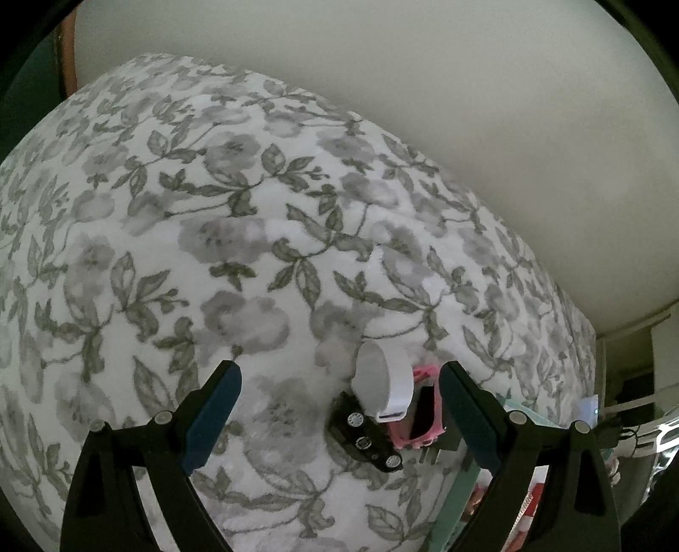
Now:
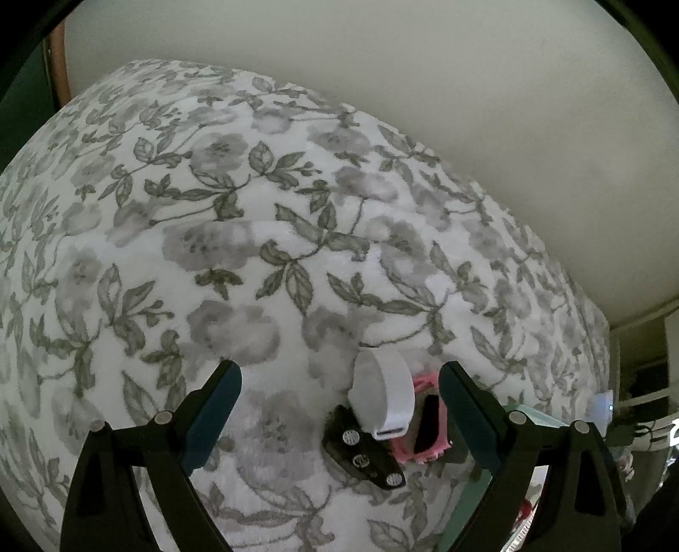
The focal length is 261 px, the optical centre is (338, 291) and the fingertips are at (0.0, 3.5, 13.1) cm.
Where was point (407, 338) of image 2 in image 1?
[405, 333]
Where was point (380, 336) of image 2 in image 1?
[380, 330]
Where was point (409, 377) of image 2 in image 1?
[410, 369]
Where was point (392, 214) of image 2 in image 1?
[393, 219]
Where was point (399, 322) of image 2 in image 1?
[398, 319]
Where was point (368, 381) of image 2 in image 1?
[371, 371]
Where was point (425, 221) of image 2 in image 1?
[423, 227]
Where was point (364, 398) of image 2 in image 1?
[366, 385]
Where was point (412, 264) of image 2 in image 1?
[411, 266]
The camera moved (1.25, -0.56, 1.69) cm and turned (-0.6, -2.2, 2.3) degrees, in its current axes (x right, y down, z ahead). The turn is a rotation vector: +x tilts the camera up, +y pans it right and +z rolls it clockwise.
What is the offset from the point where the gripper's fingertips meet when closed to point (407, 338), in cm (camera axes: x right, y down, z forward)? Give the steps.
Match in image 1: (405, 333)
Lens distortion: small
Corrected for the turn = (405, 333) rotated by (0.6, 2.2, -2.3) degrees = (417, 328)
Disparity in x = 417 − 407 = 10 px
Pixels from centre = 417 − 338 = 79 px
Depth = (focal length × move right − pixels from centre × move ahead) / disparity = (261 × 1.25 − 79 × 1.69) / 10 = (326.25 − 133.51) / 10 = 192.74 / 10 = 19.3 cm
Right of the camera ≈ 5.3 cm
Down from the camera ≈ 3.5 cm
Offset = (right, down, depth) − fingertips = (5.3, 3.5, 19.3) − (0.0, 3.5, 13.1) = (5.3, 0.0, 6.2) cm
Between the fingers? no
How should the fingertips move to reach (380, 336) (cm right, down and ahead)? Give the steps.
Match in image 1: (380, 330)
Lens distortion: small
Corrected for the turn = (380, 330) rotated by (0.6, 2.2, -2.3) degrees = (392, 326)
Disparity in x = 392 − 380 = 12 px
Pixels from centre = 392 − 338 = 54 px
Depth = (focal length × move right − pixels from centre × move ahead) / disparity = (261 × 1.25 − 54 × 1.69) / 12 = (326.25 − 91.26) / 12 = 234.99 / 12 = 19.6 cm
Right of the camera = (x − centre x) × depth / focal length = (380 − 338) × 19.6 / 261 = 3.2 cm
Down from the camera = (y − centre y) × depth / focal length = (336 − 291) × 19.6 / 261 = 3.4 cm
Offset = (right, down, depth) − fingertips = (3.2, 3.4, 19.6) − (0.0, 3.5, 13.1) = (3.2, -0.1, 6.5) cm
Between the fingers? no
